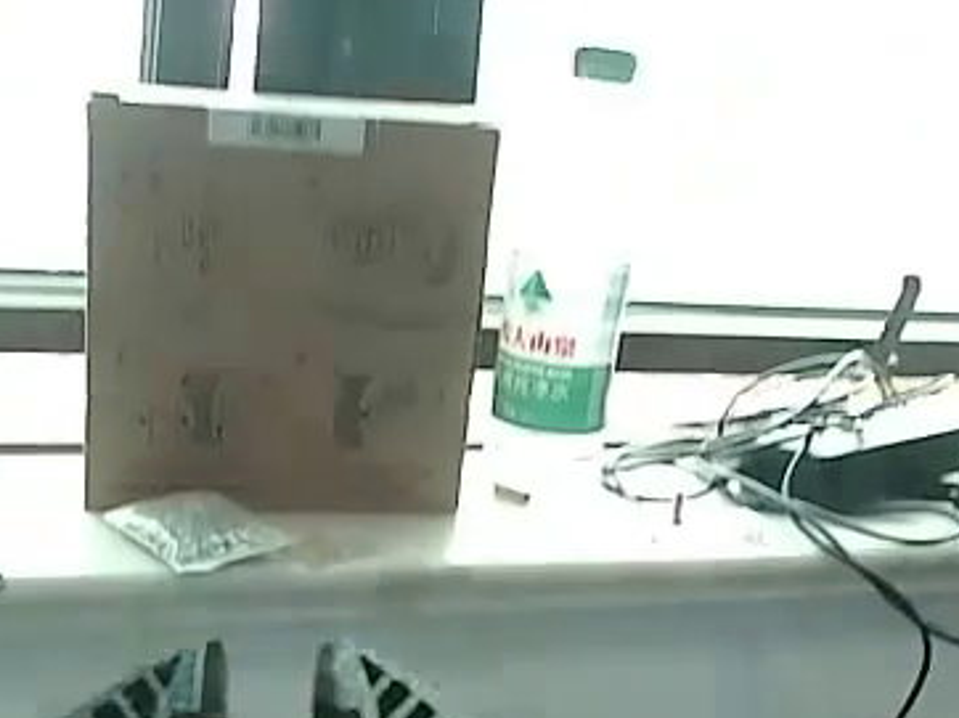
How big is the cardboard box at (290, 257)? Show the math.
True size: about 18.0 cm
Opposite edges: (286, 508), (294, 100)
Size in pixels = sqrt((294 - 286)^2 + (508 - 100)^2) = 408 px
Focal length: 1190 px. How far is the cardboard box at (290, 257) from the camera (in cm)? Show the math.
Depth = focal length * true size / size in pixels = 1190 * 18.0 / 408 = 52.5 cm
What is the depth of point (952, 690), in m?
0.590
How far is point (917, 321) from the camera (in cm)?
98.0
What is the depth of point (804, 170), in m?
0.952
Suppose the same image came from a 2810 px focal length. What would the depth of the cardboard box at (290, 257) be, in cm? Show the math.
Depth = focal length * true size / size in pixels = 2810 * 18.0 / 408 = 124.0 cm
